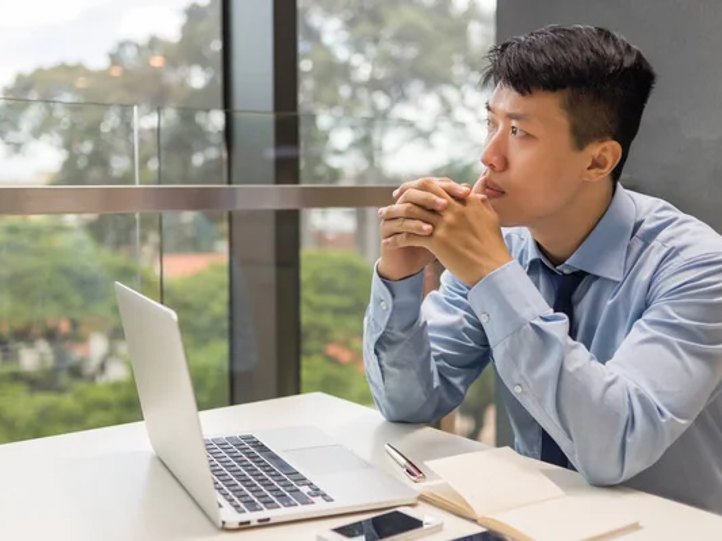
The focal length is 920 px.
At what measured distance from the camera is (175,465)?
44.0 inches

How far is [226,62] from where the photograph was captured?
305 cm

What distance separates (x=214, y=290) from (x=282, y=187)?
1050 mm

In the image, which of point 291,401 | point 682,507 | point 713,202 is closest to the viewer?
point 682,507

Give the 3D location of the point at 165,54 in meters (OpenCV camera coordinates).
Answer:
(-0.62, -0.69, 2.92)

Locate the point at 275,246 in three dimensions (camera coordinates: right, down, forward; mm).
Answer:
(-276, -77, 2973)

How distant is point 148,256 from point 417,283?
1064 mm

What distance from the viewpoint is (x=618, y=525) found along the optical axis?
3.10 feet

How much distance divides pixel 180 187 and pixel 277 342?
1.27m

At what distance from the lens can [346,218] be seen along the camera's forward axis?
3.09 meters

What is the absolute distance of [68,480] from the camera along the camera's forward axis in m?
1.15

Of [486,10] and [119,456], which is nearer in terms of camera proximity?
[119,456]

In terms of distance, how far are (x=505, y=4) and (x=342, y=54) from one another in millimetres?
902

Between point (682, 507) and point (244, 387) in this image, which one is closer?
point (682, 507)

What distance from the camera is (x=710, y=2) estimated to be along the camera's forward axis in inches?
86.9

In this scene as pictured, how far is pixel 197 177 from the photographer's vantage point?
110 inches

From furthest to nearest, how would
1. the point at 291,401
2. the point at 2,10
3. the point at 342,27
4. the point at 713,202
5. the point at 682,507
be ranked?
the point at 342,27 → the point at 2,10 → the point at 713,202 → the point at 291,401 → the point at 682,507

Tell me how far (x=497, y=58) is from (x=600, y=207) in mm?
280

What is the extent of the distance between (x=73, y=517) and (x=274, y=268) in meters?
1.98

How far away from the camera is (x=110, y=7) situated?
9.20ft

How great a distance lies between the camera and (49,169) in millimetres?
2528

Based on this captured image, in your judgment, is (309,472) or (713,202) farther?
(713,202)

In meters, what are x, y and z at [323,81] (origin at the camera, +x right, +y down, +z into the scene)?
(-0.14, -0.68, 3.33)
